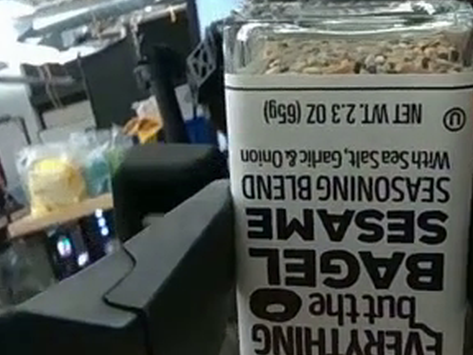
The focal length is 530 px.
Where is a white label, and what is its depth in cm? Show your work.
Pixel: (349, 196)
Opposite edges: (239, 242), (467, 239)
Size in pixels = sqrt((467 - 239)**2 + (242 - 239)**2) = 228 px
True size ~ 3.9 cm
Depth = focal length * true size / size in pixels = 530 * 3.9 / 228 = 9.1 cm
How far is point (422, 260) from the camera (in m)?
0.089
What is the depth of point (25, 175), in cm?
212.7
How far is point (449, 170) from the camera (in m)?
0.085
